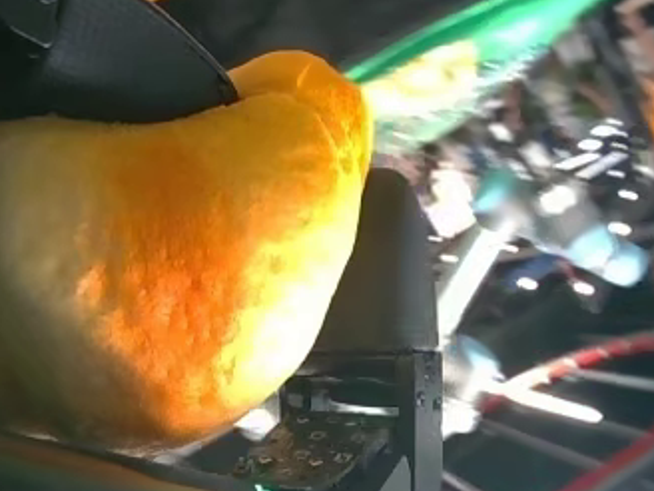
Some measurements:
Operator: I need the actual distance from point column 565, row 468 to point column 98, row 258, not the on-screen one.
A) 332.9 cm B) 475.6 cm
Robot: B
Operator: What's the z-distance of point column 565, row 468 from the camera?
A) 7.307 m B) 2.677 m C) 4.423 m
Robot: C
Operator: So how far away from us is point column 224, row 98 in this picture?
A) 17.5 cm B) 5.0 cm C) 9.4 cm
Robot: C
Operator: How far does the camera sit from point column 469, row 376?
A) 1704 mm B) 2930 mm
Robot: A
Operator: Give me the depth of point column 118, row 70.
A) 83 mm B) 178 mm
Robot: A
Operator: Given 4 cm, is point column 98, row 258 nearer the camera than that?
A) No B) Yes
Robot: A
